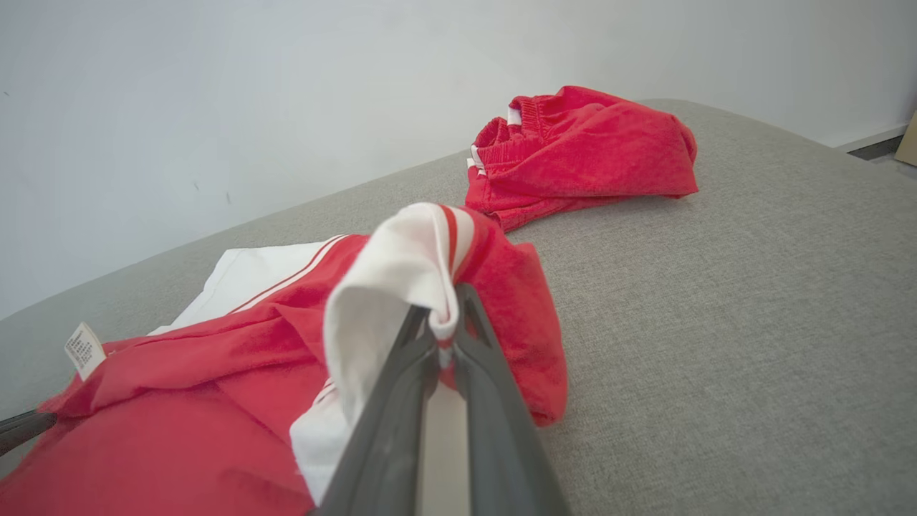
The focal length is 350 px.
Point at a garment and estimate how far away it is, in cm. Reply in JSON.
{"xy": [584, 149], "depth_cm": 21.2}
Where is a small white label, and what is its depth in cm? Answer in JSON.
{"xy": [84, 350], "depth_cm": 21.3}
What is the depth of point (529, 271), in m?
0.113
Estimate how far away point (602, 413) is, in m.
0.137
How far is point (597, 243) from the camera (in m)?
0.208
